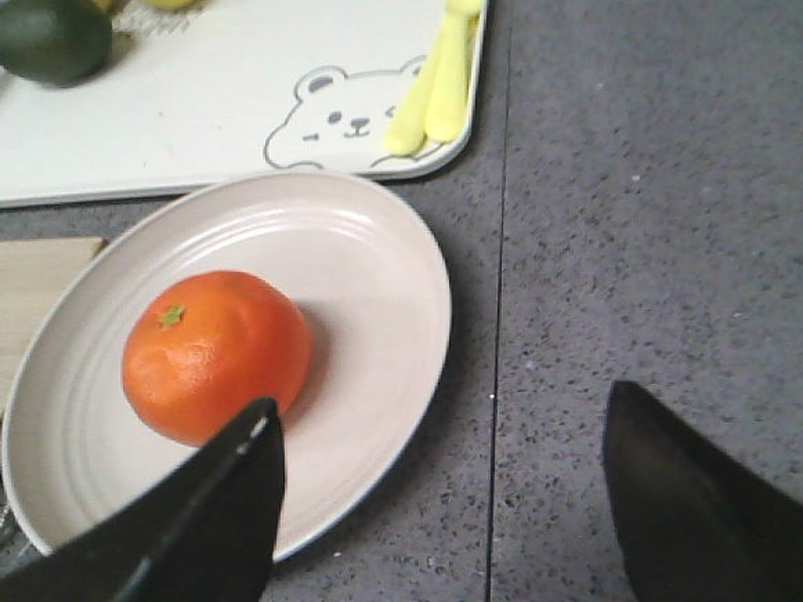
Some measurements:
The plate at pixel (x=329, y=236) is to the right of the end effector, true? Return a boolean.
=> False
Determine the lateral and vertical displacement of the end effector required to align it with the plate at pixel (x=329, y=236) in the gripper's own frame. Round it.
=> Left: 6 cm and down: 4 cm.
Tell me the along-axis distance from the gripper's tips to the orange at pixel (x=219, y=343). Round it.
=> 12 cm.
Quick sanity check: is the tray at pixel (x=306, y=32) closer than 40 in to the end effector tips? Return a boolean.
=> True
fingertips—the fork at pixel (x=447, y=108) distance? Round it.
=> 28 cm.
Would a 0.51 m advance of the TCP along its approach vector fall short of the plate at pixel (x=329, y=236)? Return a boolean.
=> False
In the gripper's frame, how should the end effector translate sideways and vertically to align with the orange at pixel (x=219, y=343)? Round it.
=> Left: 8 cm and down: 5 cm.
